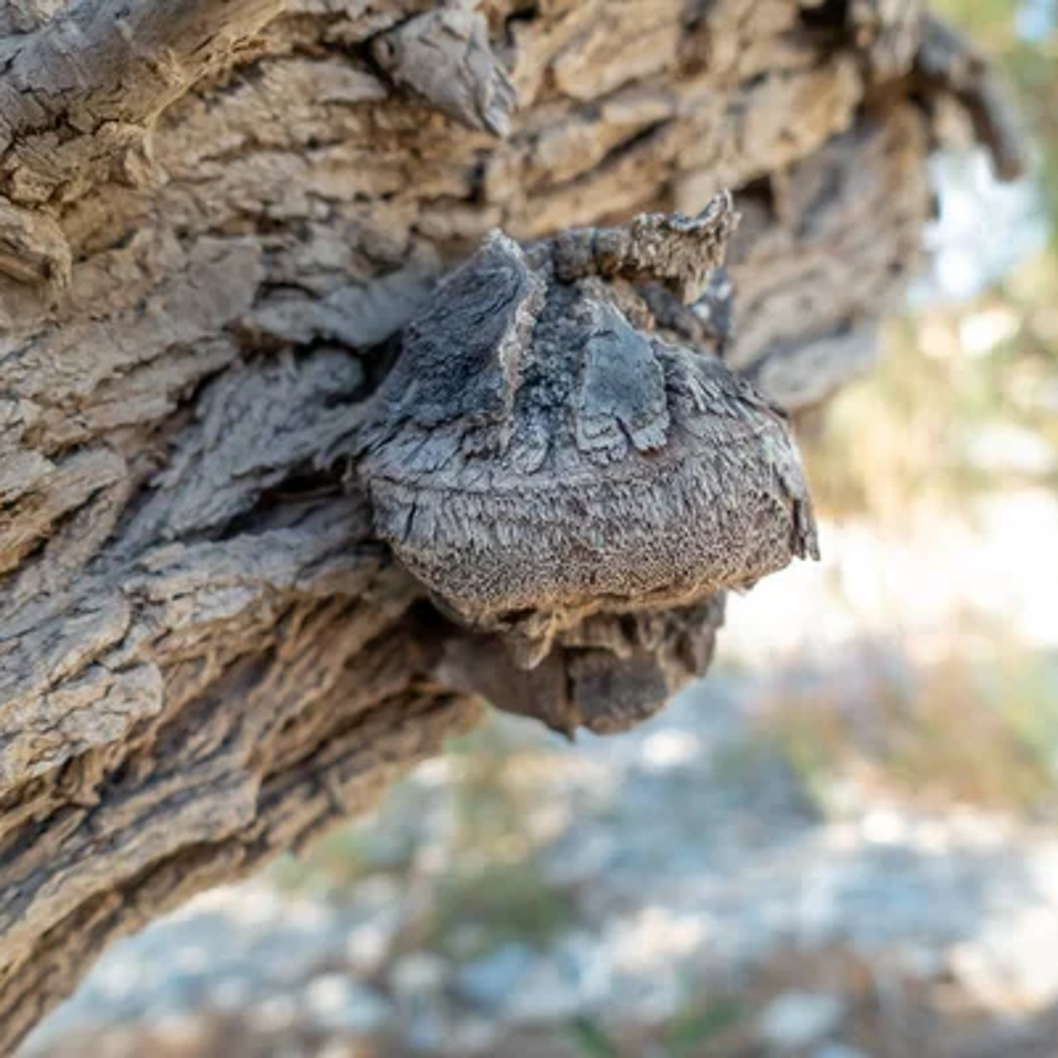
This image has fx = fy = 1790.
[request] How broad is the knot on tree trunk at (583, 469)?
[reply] I'd put it at 4.5 in.
